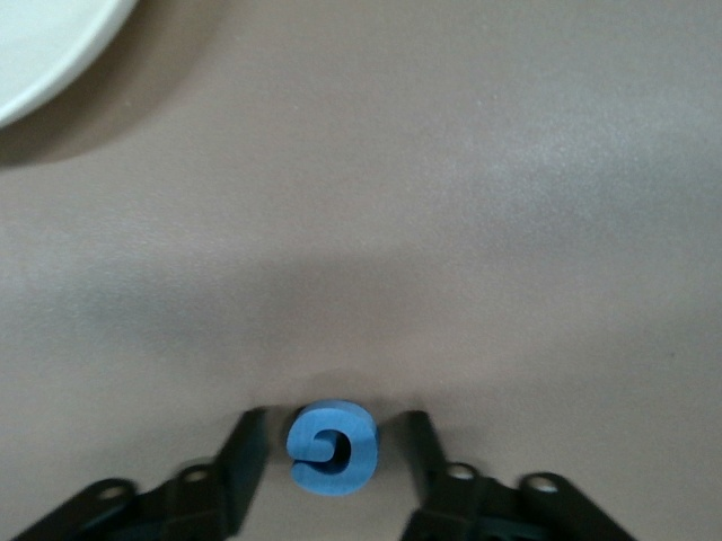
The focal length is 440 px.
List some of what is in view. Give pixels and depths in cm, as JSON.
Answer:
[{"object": "table", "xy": [451, 225], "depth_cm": 14.6}]

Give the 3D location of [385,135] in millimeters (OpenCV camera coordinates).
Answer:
(7, -45, 144)

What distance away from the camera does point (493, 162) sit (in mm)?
143

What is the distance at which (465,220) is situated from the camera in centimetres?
14.5

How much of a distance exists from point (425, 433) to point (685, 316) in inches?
3.78

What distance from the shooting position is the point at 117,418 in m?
0.157

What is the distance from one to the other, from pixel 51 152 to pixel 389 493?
0.548ft

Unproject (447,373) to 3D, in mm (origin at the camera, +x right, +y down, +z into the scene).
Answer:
(29, 35, 150)

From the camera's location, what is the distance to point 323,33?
0.464 feet

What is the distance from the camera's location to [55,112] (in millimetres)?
146

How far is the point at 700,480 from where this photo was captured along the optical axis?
0.150m

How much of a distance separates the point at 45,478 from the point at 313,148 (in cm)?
15.5

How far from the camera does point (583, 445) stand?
0.494 feet

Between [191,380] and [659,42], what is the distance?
0.192 metres

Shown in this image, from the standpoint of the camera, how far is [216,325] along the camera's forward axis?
15.2 centimetres
